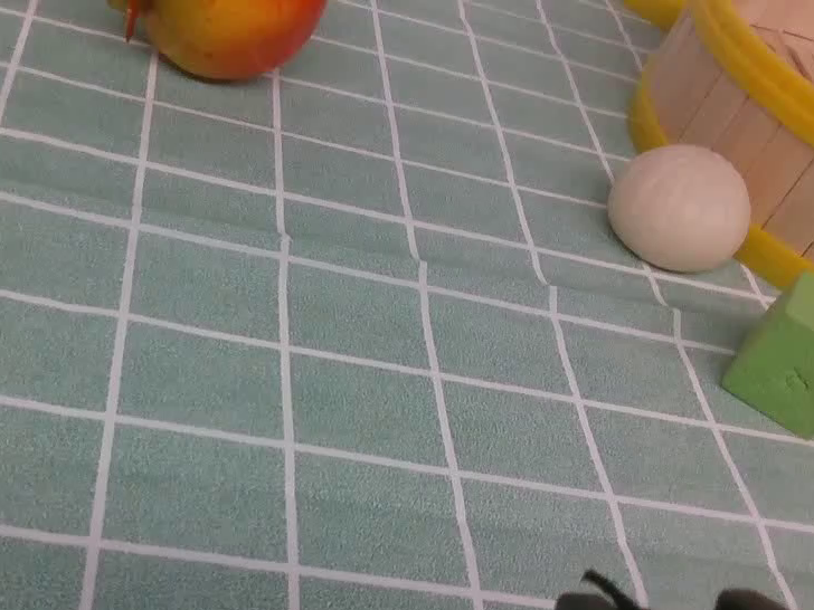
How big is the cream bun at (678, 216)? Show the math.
Real size ≈ 4.8 cm
Edge pixels: (678, 144), (678, 272)
Size in pixels = 272 − 144 = 128 px
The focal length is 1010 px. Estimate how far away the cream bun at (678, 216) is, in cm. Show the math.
Distance = focal length × real size / size in pixels = 1010 × 4.8 / 128 = 37.9 cm
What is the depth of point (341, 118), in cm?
39.4
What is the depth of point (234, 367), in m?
0.284
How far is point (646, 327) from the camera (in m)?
0.355
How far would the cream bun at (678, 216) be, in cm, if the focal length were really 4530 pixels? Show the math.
Distance = focal length × real size / size in pixels = 4530 × 4.8 / 128 = 169.9 cm
